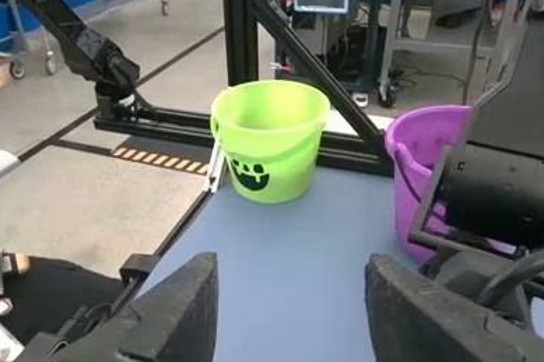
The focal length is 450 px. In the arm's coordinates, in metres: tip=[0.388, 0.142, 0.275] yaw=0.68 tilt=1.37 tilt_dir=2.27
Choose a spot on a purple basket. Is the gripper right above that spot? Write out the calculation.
Purple basket: pixel (425, 129)
Spot straight below the gripper: below the image
Gap right in the image ≈ 0.171 m
Gap up in the image ≈ 0.383 m
Image right, in the arm's axes = (cos(yaw), sin(yaw)) = (cos(0.68), sin(0.68)) = (0.778, 0.629)
Image up, in the arm's axes = (-sin(yaw), cos(yaw)) = (-0.629, 0.778)
Move = gap right × image right + gap up × image up = 0.171 × (0.778, 0.629) + 0.383 × (-0.629, 0.778) = (-0.108, 0.406) m
Target = tip + move = (0.388, 0.142) + (-0.108, 0.406) = (0.280, 0.548) m
Distance to move = √((-0.108)² + 0.406²) = 0.420 m
Lined up (within 0.02 m)? 0.420 ≥ 0.02, so no
